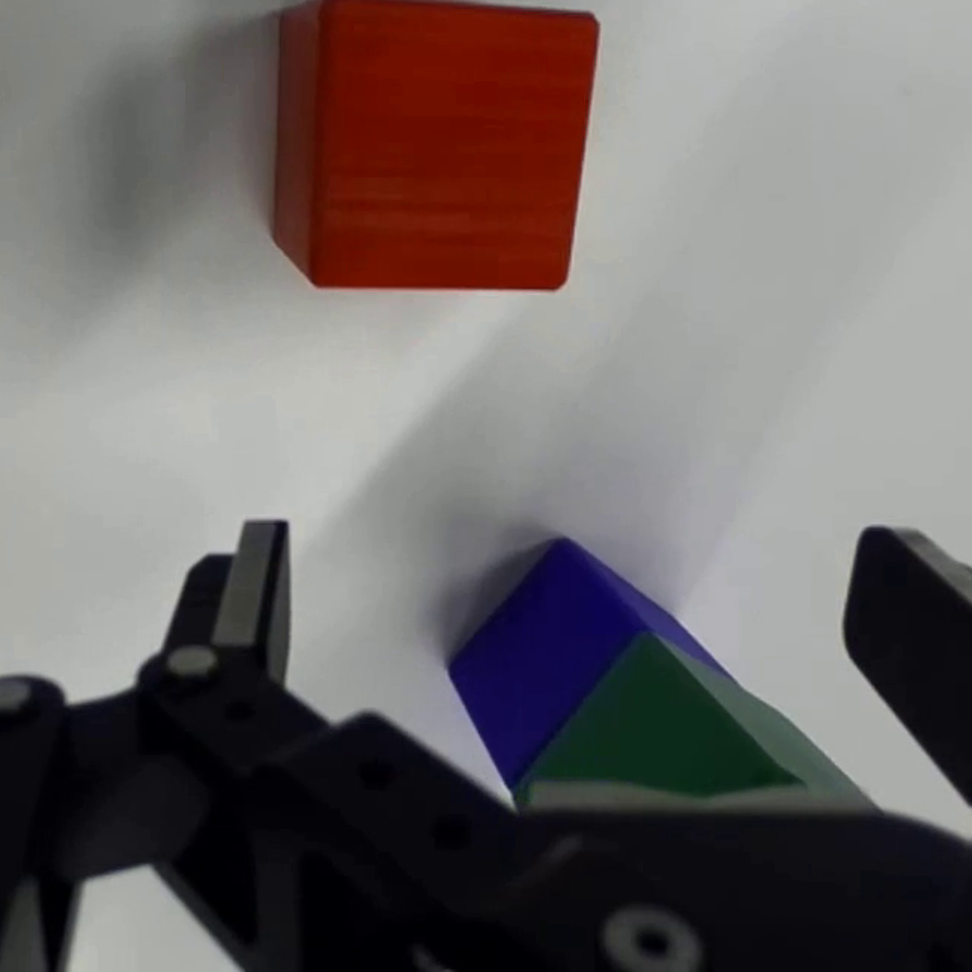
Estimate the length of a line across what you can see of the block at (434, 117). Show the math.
Physical size: about 5.1 cm
Opposite edges: (429, 287), (439, 3)
Size in the image = sqrt((439 - 429)^2 + (287 - 3)^2) = 284 px
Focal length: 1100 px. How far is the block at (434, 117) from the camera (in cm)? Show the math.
Distance = focal length * physical size / size in the image = 1100 * 5.1 / 284 = 19.8 cm
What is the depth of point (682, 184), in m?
0.263
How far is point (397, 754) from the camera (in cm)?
9.7
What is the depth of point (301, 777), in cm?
9.4
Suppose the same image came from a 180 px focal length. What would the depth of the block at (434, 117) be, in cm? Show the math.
Distance = focal length * physical size / size in the image = 180 * 5.1 / 284 = 3.2 cm
